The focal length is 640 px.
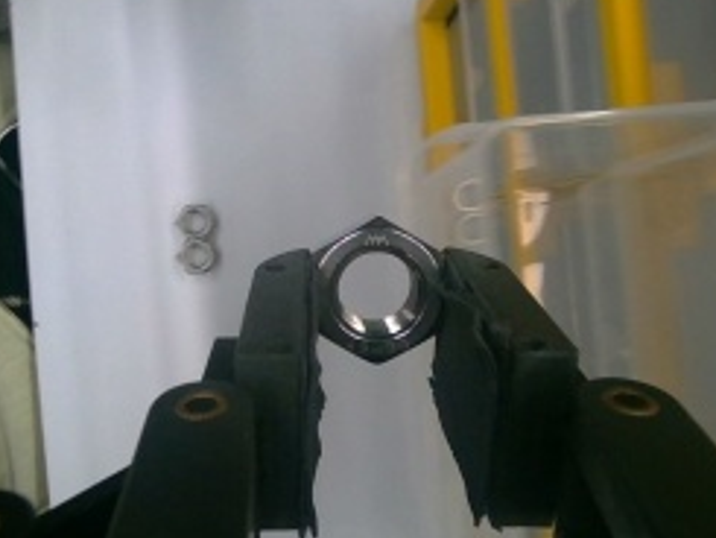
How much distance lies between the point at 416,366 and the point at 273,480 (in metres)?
0.341

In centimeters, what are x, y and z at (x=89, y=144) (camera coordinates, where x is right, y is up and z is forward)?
(-16.6, 7.7, 38.2)

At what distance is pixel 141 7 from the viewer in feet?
1.270

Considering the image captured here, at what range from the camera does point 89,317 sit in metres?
0.381

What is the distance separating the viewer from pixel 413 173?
1.356 ft

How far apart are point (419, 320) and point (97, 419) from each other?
32.9 centimetres

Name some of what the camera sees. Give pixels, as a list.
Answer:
- steel hex nut (375,293)
- clear drawer (670,244)

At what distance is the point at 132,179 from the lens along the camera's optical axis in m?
0.386

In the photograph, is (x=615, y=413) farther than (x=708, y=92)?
No

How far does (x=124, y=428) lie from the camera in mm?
384

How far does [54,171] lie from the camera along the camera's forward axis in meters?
0.378

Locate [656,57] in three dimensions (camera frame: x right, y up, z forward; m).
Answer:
(0.093, 0.067, 0.203)

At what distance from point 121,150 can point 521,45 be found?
0.243 metres

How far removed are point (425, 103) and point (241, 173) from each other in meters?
0.123

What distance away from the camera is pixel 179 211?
1.281 feet

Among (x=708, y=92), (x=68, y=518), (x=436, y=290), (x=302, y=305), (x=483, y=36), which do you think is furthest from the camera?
(x=483, y=36)

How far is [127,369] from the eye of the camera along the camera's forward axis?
0.385m

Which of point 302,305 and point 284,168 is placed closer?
point 302,305
